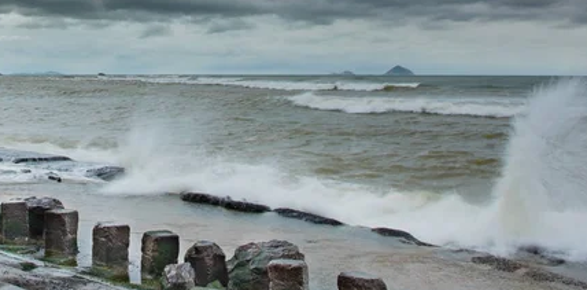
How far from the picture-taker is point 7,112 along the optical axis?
31.7 metres

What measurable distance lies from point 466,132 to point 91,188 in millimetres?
13259

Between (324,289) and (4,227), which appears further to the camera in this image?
(4,227)

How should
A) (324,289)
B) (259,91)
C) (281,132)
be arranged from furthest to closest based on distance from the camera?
(259,91) > (281,132) > (324,289)

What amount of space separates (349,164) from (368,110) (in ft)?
61.2

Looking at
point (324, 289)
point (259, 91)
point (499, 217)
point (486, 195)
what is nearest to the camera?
point (324, 289)

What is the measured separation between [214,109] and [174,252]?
27861 mm

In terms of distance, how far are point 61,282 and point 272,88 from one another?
61.5 meters

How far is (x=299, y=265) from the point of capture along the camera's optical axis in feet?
15.3

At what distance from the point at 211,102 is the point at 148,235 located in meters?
34.6

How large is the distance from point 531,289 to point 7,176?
8.86 metres

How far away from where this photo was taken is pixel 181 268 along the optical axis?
16.3 ft

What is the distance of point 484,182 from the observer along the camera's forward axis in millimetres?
11944

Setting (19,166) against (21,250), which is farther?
(19,166)

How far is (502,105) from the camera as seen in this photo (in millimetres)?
33106

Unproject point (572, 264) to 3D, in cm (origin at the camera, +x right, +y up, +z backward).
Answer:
(267, -114, -681)

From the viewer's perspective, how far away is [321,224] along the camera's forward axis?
8208 millimetres

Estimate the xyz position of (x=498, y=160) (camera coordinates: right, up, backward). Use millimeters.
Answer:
(4169, -304, -14343)

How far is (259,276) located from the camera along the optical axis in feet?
16.7

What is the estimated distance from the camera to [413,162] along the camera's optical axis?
14.0 m

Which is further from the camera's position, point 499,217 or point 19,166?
point 19,166

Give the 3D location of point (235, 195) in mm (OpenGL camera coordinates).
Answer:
(-838, -728, -9869)

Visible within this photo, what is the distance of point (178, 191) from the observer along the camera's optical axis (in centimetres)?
1050
